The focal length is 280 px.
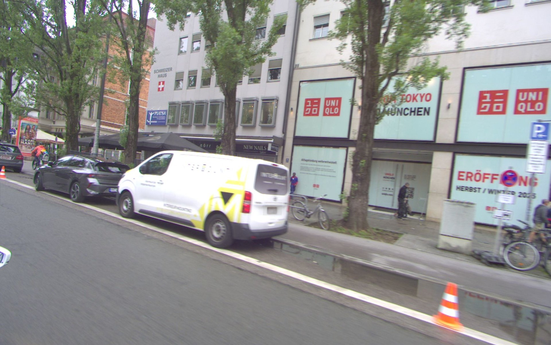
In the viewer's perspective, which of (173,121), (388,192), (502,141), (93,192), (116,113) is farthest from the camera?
(116,113)

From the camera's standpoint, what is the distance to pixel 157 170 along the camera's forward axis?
706cm

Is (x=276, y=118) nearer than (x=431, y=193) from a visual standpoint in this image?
No

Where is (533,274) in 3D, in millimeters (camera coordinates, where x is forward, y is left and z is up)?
(6505, -5893, -2089)

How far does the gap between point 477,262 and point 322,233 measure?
12.9 feet

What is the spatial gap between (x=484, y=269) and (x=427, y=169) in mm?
11155

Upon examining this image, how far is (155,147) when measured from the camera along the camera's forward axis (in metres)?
16.6

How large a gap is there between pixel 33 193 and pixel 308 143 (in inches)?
545

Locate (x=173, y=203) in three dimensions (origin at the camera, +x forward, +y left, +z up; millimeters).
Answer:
(6446, 2357, -509)

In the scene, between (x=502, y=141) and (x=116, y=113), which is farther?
(x=116, y=113)

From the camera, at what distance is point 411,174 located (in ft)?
55.9

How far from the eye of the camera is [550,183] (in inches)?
483

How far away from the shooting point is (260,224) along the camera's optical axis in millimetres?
5739

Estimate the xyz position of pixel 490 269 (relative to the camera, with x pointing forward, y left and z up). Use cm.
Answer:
(654, -493, -198)

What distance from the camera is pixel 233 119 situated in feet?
41.4

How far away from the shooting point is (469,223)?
7.68 metres

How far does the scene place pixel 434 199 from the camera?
14.5 metres

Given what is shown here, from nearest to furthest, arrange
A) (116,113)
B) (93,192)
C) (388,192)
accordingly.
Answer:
1. (93,192)
2. (388,192)
3. (116,113)

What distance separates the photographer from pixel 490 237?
37.6ft

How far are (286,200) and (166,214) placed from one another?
2786mm

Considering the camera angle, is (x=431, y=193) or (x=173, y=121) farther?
(x=173, y=121)

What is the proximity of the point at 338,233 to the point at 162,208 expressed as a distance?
510 centimetres

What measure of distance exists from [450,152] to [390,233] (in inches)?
275
